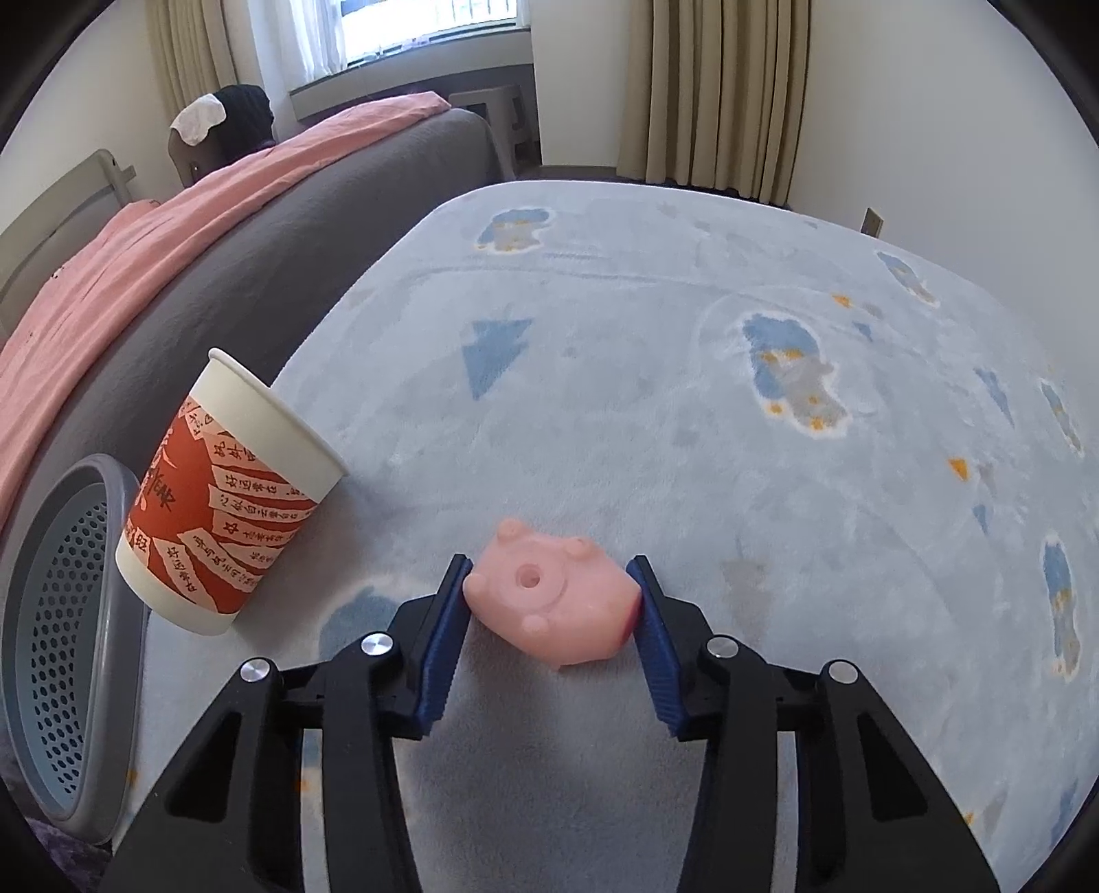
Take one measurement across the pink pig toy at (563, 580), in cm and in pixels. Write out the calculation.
Actual span ~ 3.3 cm
Opposite edges: (521, 651), (589, 539)
Span in the image = sqrt((589 - 521)**2 + (651 - 539)**2) = 131 px
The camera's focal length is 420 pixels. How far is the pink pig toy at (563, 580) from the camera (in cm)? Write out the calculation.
Distance from the camera = focal length * actual span / span in the image = 420 * 3.3 / 131 = 10.6 cm
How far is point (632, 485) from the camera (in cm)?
14.7
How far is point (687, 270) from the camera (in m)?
0.233
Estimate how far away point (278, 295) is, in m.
0.389
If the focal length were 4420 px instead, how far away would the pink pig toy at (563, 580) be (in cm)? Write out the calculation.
Distance from the camera = focal length * actual span / span in the image = 4420 * 3.3 / 131 = 111.3 cm
